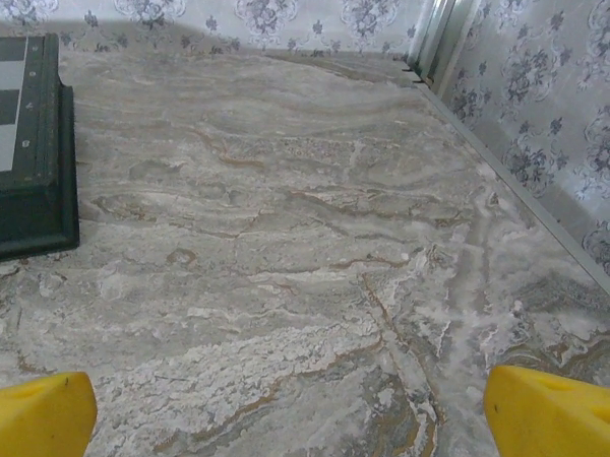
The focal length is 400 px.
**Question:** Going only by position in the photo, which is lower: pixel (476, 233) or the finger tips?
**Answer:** The finger tips.

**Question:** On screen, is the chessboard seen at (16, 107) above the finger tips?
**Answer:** Yes.

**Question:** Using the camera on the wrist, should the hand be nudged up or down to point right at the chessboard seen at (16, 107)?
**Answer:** Up.

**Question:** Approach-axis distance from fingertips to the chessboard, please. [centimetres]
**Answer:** ~15.8cm.

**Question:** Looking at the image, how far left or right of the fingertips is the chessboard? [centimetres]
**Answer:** Left 14.9cm.

